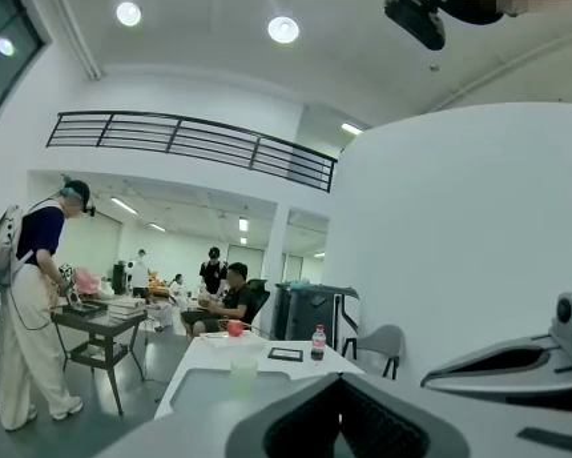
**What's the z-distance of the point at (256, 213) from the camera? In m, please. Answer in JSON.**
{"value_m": 4.38}

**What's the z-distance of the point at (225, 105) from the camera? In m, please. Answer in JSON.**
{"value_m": 3.98}

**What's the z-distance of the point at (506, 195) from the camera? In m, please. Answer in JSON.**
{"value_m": 0.83}

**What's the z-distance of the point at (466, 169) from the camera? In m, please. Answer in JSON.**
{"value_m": 1.18}

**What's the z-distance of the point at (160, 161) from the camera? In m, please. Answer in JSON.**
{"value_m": 3.35}

